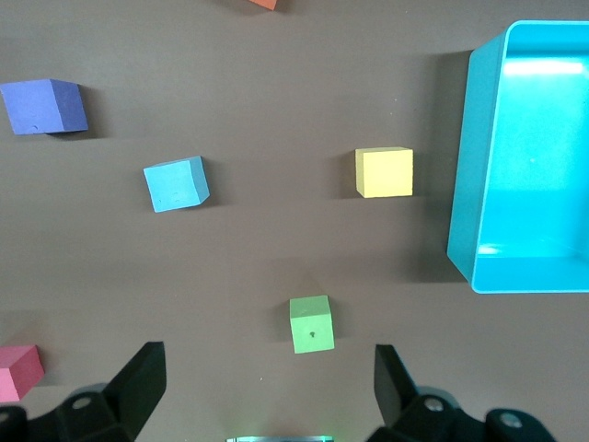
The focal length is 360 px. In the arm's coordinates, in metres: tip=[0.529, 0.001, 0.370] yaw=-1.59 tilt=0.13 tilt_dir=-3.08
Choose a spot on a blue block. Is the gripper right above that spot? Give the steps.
Blue block: pixel (177, 183)
Where the gripper would land: (283, 201)
Gap right in the picture ≈ -0.136 m
Gap up in the picture ≈ 0.037 m
Picture right, in the arm's axes = (cos(yaw), sin(yaw)) = (cos(-1.59), sin(-1.59)) = (-0.019, -1.000)
Picture up, in the arm's axes = (-sin(yaw), cos(yaw)) = (1.000, -0.019)
Move = gap right × picture right + gap up × picture up = -0.136 × (-0.019, -1.000) + 0.037 × (1.000, -0.019) = (0.040, 0.135) m
Target = tip + move = (0.529, 0.001) + (0.040, 0.135) = (0.569, 0.136) m
Distance to move = √(0.040² + 0.135²) = 0.141 m
Lined up (within 0.02 m)? 0.141 ≥ 0.02, so no
